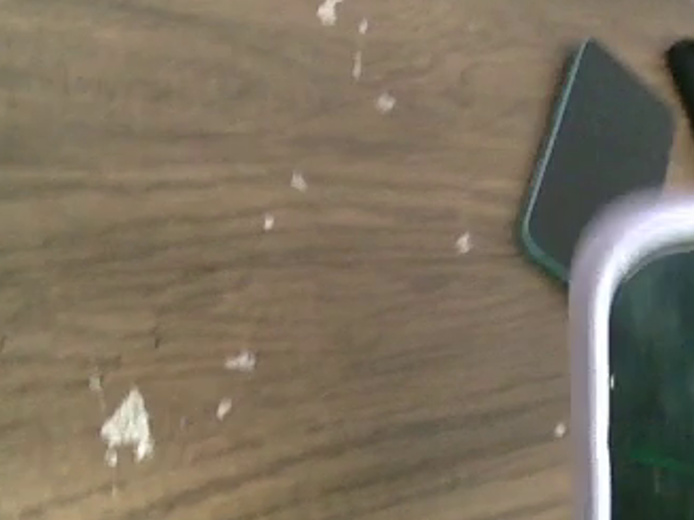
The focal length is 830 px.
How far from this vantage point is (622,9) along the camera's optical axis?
1.585 feet

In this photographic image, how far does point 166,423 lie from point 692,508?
161mm

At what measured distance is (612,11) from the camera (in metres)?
0.48

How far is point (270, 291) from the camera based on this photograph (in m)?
0.29

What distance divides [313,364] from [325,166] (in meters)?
0.08

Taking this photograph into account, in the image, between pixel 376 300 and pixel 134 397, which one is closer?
pixel 134 397

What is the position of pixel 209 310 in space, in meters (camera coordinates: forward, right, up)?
(0.271, -0.045, -0.017)

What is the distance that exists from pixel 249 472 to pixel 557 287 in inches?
6.80

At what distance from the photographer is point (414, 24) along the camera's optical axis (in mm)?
380

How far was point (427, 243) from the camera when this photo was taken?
0.33 metres

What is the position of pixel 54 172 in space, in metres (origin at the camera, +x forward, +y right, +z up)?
(0.261, -0.090, 0.027)

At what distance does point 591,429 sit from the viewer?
5.05 inches

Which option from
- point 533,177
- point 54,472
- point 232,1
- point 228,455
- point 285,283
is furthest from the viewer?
point 533,177

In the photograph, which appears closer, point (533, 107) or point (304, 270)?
point (304, 270)

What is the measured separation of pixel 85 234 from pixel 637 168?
0.28 meters

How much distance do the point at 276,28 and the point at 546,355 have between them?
172 millimetres

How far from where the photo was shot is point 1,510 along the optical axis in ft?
0.71

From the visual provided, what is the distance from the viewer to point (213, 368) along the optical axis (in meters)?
0.26

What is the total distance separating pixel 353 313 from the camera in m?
0.30

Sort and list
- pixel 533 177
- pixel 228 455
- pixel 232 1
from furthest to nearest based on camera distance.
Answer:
1. pixel 533 177
2. pixel 232 1
3. pixel 228 455

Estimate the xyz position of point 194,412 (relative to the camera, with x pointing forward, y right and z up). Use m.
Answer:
(0.255, -0.047, -0.047)

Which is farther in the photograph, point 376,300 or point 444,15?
point 444,15

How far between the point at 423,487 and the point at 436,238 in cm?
10.1
